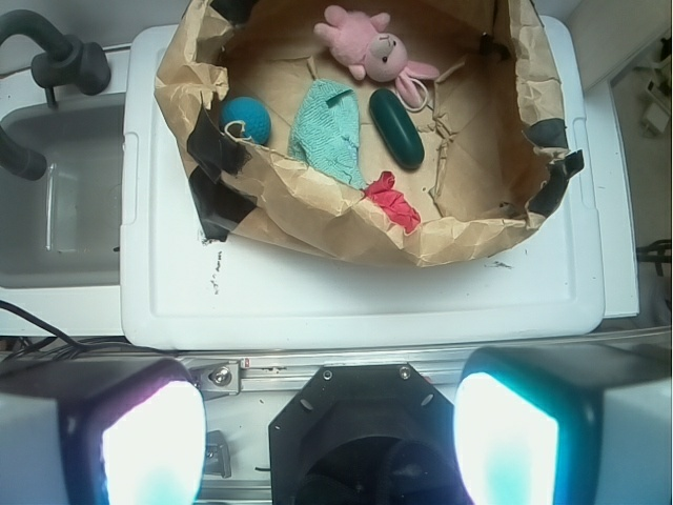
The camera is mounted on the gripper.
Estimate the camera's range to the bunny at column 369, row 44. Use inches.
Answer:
10.8 in or so.
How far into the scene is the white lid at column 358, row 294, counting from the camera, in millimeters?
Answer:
Estimated at 289 mm.
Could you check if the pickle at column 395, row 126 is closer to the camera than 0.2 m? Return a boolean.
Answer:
False
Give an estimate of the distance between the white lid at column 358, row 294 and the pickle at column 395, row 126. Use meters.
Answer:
That's roughly 0.141 m.
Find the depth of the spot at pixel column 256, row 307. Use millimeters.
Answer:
The depth is 289 mm.
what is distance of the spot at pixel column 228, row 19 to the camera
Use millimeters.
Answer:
That's 216 mm.
